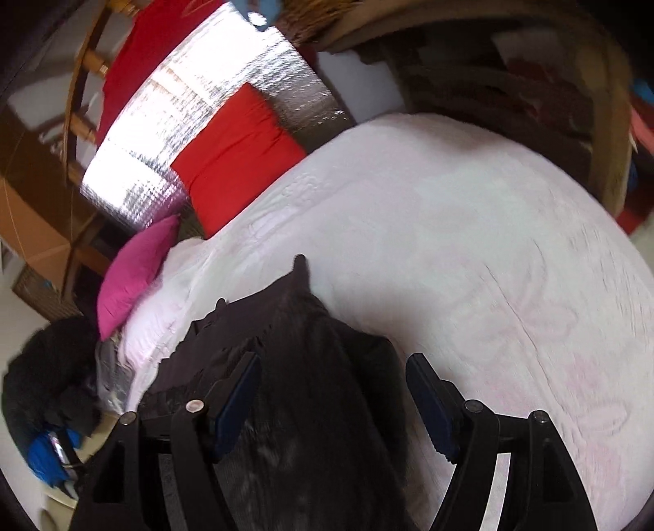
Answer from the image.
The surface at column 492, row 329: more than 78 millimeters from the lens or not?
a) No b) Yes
b

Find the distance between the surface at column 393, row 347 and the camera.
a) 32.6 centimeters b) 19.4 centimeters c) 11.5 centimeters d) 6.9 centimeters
b

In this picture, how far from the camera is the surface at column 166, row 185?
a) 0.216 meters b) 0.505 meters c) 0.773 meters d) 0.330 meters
c

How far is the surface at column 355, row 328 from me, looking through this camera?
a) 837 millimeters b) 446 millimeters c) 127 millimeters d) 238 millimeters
d

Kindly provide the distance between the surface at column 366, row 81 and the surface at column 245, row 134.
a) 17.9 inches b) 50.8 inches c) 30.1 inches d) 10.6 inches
a

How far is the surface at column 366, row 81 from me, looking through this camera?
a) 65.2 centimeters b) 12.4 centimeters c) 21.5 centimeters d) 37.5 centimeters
a

